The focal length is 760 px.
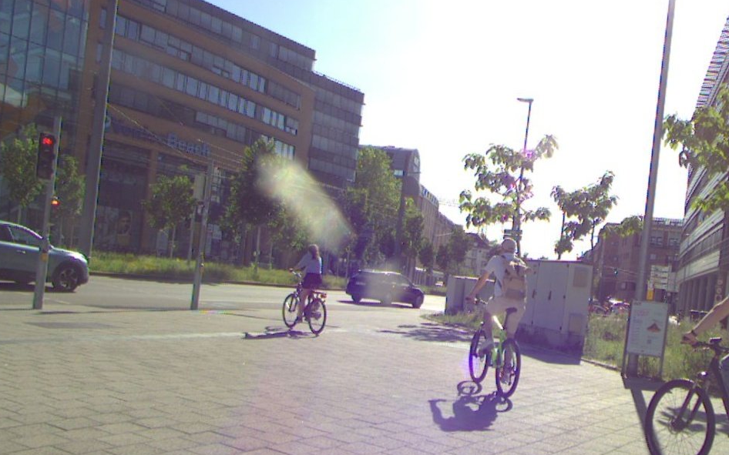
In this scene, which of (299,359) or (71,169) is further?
(71,169)

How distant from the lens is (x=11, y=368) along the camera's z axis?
27.3ft

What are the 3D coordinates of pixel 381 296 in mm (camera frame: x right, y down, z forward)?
(798, 2820, 32328)

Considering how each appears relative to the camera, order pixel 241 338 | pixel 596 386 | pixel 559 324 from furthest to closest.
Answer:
pixel 559 324 > pixel 241 338 > pixel 596 386

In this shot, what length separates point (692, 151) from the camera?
1481 centimetres

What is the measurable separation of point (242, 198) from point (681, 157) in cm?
2606

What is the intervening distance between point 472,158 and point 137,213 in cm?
6187

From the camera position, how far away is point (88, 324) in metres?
13.4

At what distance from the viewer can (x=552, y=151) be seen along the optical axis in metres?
24.3

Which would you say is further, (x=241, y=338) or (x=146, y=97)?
(x=146, y=97)

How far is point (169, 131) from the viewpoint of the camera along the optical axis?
8261 centimetres

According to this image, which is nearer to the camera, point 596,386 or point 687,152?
point 596,386

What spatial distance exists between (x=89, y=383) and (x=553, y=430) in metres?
4.51

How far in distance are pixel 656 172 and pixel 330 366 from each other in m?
6.38

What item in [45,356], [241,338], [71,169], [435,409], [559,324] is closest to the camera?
[435,409]

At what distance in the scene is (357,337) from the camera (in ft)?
49.2

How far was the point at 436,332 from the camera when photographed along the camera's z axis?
1792 cm

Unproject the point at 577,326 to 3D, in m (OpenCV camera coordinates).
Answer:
(4.59, 2.04, 15.80)

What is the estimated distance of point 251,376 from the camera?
8.84 m

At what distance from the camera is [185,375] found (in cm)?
862

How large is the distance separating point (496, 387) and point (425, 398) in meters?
1.64

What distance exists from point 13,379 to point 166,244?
7753 centimetres

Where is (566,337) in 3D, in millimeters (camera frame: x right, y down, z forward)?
(4377, 2276, 15871)
